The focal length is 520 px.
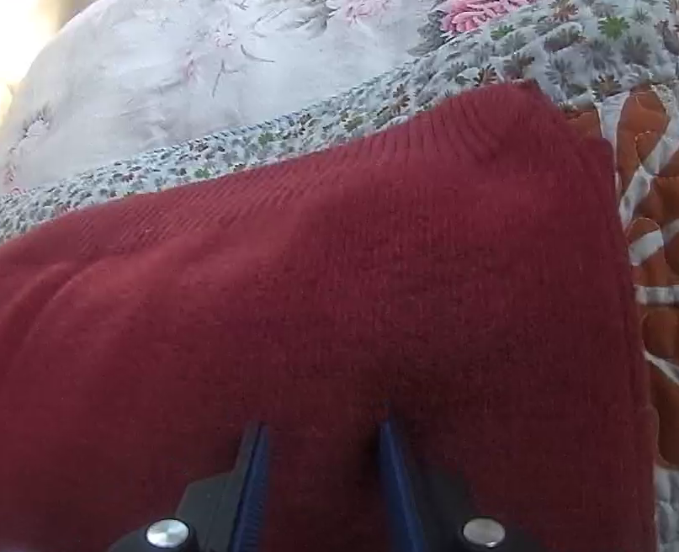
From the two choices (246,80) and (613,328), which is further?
(246,80)

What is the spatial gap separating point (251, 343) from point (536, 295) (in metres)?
0.075

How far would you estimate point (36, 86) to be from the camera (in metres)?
1.117

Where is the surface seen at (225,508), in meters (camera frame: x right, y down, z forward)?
(-0.020, 0.040, 0.082)

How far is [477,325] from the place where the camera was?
0.119 m

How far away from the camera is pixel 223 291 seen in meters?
0.151

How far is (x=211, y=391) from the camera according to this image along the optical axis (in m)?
0.135

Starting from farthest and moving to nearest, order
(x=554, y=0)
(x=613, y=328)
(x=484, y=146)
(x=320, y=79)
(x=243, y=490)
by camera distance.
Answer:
(x=320, y=79) > (x=554, y=0) > (x=484, y=146) > (x=613, y=328) > (x=243, y=490)

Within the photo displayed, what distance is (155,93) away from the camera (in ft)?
2.502

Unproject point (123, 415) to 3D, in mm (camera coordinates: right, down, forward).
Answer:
(-65, 41, 142)

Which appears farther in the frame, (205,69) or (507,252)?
(205,69)

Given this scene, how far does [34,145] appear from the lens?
950 mm

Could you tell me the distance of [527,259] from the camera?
5.00 inches

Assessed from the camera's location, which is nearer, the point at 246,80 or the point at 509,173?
the point at 509,173

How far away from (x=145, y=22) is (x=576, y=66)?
1.003 meters

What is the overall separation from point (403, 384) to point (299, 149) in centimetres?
25.8

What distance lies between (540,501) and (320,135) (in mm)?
276

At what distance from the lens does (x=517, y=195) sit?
14.0 cm

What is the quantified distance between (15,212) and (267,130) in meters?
0.267

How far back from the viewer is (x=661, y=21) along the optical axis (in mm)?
172

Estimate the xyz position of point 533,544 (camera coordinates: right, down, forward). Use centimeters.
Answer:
(3.2, 4.3, 7.1)

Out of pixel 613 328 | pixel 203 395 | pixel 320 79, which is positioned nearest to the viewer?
pixel 613 328

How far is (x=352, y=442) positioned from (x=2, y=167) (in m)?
1.214
